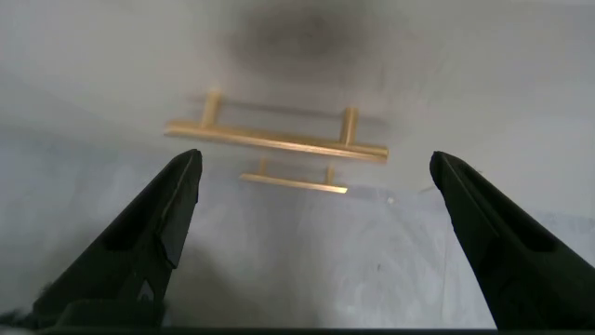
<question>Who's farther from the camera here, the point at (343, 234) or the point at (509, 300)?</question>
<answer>The point at (343, 234).</answer>
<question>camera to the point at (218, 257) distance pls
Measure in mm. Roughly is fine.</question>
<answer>About 598 mm.</answer>
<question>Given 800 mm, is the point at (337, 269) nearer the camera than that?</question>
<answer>Yes.</answer>
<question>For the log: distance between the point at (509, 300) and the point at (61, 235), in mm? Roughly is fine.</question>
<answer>About 779 mm.</answer>
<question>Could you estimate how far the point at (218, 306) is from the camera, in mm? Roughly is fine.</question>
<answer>About 591 mm.</answer>
